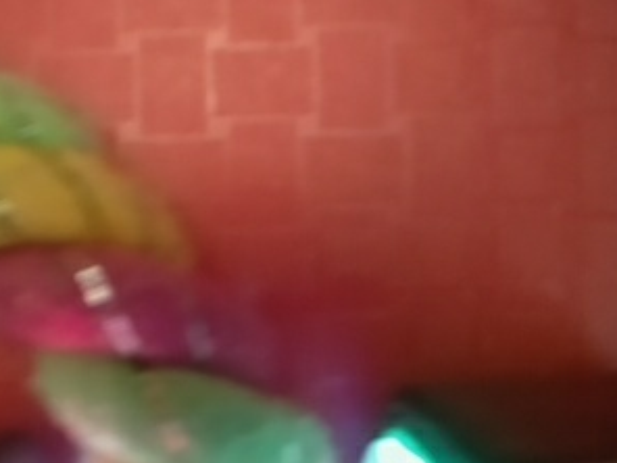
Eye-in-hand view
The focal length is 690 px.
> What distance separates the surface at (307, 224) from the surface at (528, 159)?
2.2cm
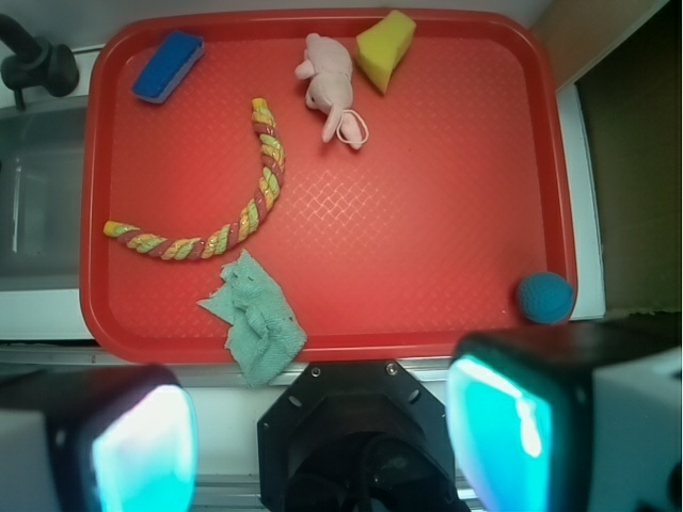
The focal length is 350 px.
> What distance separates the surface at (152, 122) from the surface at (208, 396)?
24.1cm
